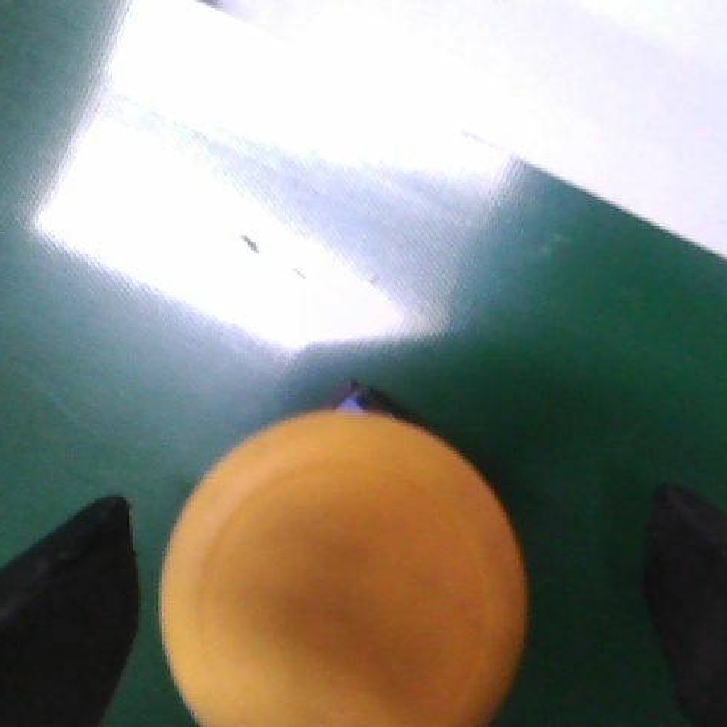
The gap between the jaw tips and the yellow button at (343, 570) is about 2.6 centimeters.
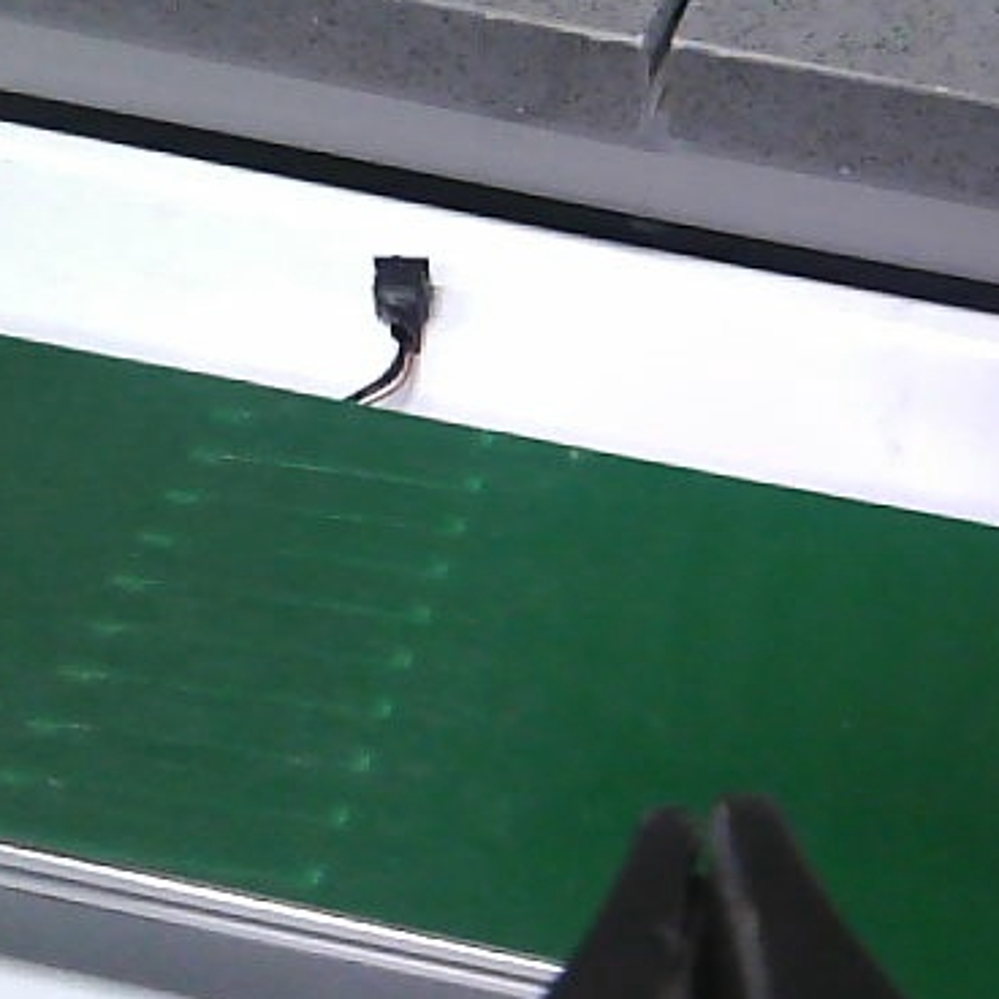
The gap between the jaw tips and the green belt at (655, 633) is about 22.4 centimeters.
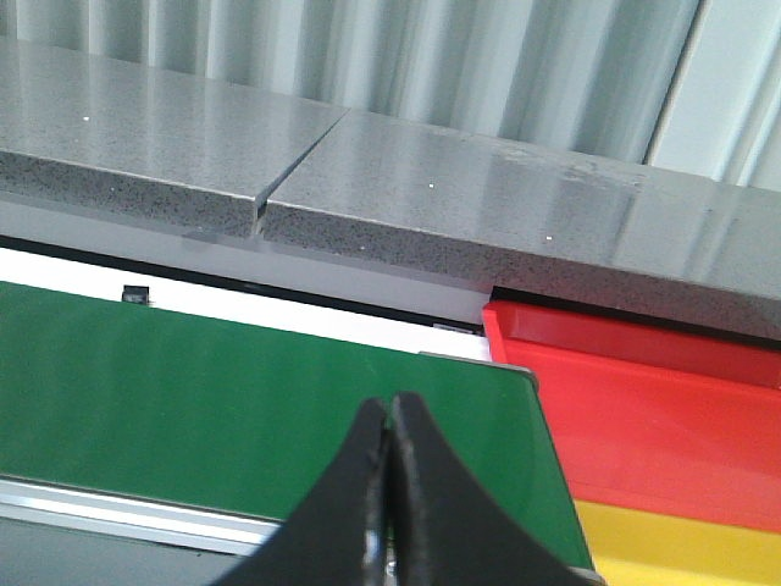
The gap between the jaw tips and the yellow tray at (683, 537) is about 30.4 centimeters.
